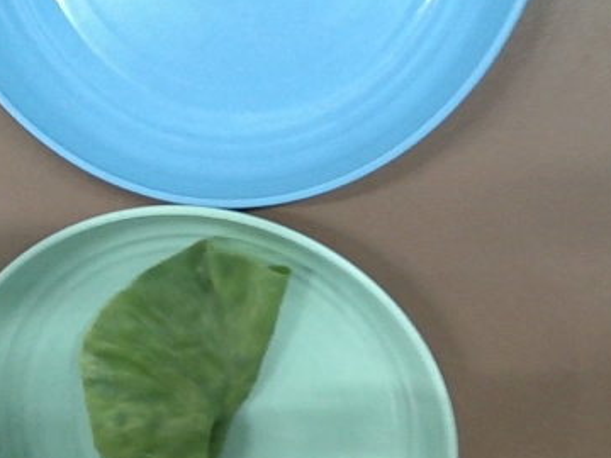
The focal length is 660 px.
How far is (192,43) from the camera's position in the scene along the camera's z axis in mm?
229

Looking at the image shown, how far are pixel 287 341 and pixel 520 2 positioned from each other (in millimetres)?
138

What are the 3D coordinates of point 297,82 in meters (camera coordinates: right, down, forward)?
(-0.003, -0.049, 0.228)

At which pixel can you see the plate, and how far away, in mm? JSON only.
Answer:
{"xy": [335, 450], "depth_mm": 255}

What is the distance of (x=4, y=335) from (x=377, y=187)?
15.0cm

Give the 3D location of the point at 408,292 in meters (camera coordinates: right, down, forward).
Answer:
(0.039, 0.024, 0.249)

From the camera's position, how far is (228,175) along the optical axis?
22.6 cm

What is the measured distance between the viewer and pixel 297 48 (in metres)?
0.227

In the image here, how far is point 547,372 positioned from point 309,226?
0.108 m

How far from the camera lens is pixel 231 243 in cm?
23.3

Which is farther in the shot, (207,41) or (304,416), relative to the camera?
(304,416)

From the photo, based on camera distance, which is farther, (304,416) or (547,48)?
(304,416)

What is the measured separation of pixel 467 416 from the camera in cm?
25.8

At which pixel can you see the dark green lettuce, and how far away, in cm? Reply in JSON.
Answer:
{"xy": [179, 382], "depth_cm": 23.8}

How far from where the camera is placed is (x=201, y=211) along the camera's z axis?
218 mm

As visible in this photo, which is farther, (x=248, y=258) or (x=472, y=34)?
(x=248, y=258)

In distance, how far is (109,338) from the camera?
0.799ft

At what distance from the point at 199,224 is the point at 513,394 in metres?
0.138

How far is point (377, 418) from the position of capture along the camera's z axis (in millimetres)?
248
